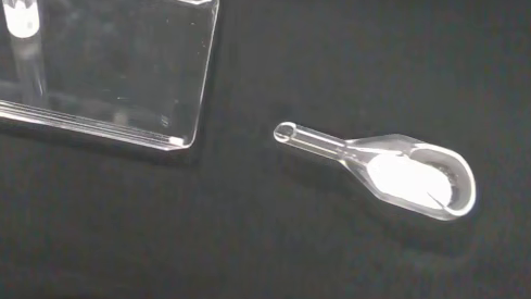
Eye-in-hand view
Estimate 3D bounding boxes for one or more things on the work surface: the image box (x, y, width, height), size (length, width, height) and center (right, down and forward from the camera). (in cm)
- clear glass weighing funnel: [274, 122, 203, 99]; [10.5, 3.2, 2.2]; [5.7, 0.6, 35.7] cm

